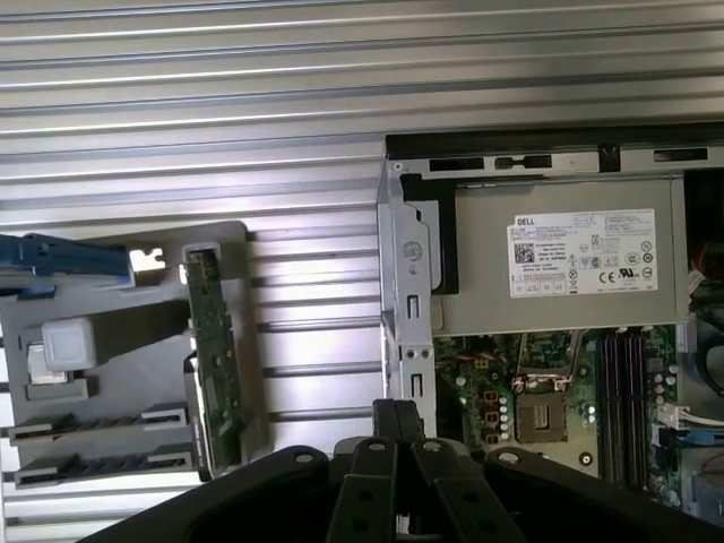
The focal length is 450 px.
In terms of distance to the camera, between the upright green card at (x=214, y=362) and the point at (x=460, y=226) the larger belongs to the upright green card at (x=214, y=362).
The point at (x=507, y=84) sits 37.9cm from the camera.
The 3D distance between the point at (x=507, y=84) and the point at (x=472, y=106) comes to 3.6cm.
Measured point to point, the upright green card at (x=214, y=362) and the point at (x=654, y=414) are 36.2cm apart.
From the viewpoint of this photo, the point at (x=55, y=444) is 38.2cm away.
